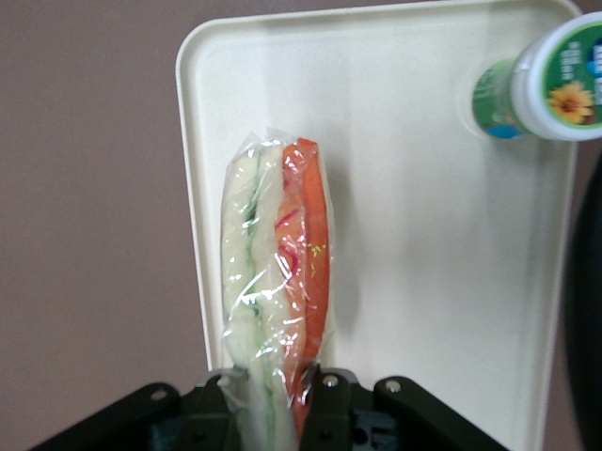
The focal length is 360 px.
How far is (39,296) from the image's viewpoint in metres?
0.323

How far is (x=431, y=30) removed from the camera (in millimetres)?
237

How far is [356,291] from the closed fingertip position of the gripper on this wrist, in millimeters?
138

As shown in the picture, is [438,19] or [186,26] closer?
[438,19]

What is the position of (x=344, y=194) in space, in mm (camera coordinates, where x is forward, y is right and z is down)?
(268, 29, -24)

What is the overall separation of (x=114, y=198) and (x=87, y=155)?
0.039 metres

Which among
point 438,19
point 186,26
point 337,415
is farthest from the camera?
point 186,26

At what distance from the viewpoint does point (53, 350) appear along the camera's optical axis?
0.335 meters

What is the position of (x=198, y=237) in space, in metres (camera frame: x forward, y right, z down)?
(0.285, -0.083, 0.009)

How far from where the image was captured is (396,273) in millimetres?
277

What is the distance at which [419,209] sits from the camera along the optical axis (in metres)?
0.264

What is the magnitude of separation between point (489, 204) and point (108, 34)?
0.996 ft

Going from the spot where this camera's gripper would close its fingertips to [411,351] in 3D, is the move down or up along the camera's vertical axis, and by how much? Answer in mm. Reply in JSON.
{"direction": "down", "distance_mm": 48}

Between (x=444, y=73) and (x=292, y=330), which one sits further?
(x=444, y=73)

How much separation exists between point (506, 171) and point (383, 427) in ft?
0.706

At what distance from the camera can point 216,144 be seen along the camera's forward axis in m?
0.270

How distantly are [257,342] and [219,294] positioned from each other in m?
0.183

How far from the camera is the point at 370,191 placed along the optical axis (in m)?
0.265

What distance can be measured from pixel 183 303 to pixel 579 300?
0.307 meters

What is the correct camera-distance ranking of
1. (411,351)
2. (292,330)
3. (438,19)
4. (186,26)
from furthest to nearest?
(411,351) > (186,26) > (438,19) > (292,330)

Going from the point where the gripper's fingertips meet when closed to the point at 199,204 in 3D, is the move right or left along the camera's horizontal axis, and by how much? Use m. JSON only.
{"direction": "left", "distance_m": 0.072}

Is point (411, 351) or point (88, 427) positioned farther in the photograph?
point (411, 351)

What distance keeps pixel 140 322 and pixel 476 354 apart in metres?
0.282

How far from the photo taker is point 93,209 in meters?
0.297

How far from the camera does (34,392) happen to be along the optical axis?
13.73 inches

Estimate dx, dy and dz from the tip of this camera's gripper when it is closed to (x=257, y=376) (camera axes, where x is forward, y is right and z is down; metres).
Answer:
(-0.035, -0.006, -0.003)

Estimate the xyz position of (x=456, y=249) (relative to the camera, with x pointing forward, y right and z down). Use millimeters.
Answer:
(267, 112, 17)
